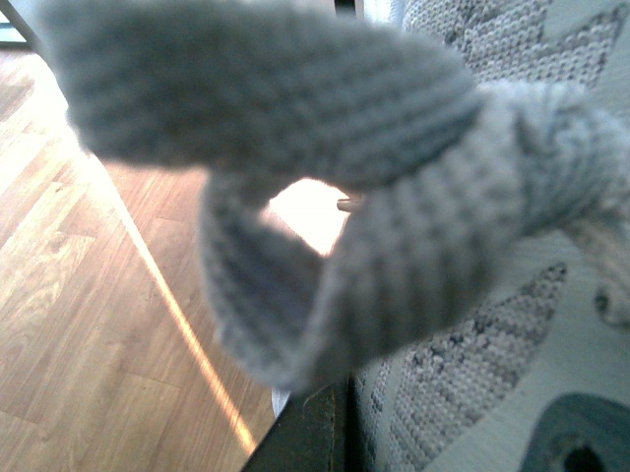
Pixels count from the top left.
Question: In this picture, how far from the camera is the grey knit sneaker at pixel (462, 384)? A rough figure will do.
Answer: Around 7 cm.

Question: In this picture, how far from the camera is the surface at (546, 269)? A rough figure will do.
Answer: Around 6 cm.

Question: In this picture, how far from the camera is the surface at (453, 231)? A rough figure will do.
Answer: Around 6 cm.

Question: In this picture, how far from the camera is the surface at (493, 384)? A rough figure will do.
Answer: Around 6 cm.

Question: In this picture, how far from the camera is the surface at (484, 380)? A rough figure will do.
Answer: Around 6 cm.

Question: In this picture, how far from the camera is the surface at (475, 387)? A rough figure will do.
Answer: Around 6 cm.

